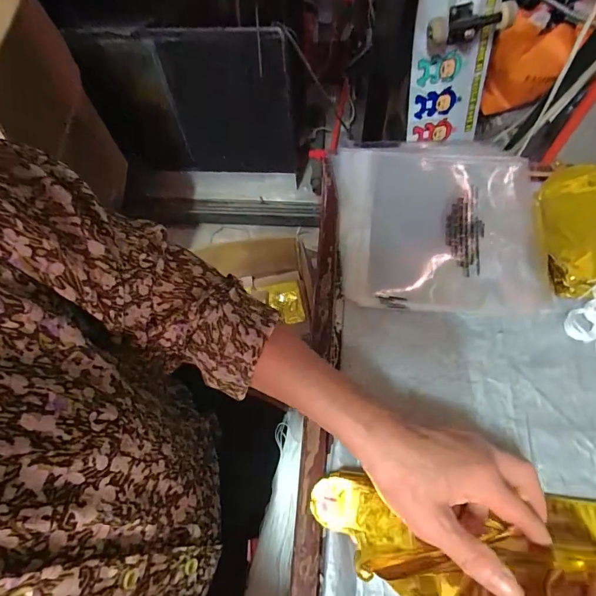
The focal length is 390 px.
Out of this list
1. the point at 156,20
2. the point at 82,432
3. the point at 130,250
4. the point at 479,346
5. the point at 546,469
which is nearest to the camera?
the point at 82,432

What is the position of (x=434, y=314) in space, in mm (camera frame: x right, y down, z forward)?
(145, 18, 412)

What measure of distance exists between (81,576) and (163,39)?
3.518ft

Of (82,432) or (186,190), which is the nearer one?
(82,432)

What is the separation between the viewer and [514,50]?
1156mm

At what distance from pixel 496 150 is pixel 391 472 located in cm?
42.5

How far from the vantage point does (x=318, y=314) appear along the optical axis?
40.3cm

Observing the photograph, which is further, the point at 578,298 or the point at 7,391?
the point at 578,298

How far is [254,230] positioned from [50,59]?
71.8 centimetres

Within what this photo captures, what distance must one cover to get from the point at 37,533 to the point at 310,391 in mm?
171

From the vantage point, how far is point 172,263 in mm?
311

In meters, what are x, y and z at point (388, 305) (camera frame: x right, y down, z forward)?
(0.097, 0.008, 0.413)

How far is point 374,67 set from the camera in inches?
52.71

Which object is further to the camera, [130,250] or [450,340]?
[450,340]

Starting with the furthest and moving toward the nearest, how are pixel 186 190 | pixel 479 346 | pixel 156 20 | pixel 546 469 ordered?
1. pixel 186 190
2. pixel 156 20
3. pixel 479 346
4. pixel 546 469

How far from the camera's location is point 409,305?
41.3cm

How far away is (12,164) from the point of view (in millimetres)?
230

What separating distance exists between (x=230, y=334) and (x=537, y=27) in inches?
53.97

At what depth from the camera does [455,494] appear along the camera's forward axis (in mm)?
264

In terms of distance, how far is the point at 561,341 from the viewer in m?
0.397

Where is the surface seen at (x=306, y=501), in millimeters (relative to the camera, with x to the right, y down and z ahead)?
(7, 169, 321)

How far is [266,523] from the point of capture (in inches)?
19.31

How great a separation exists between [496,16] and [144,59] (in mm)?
823
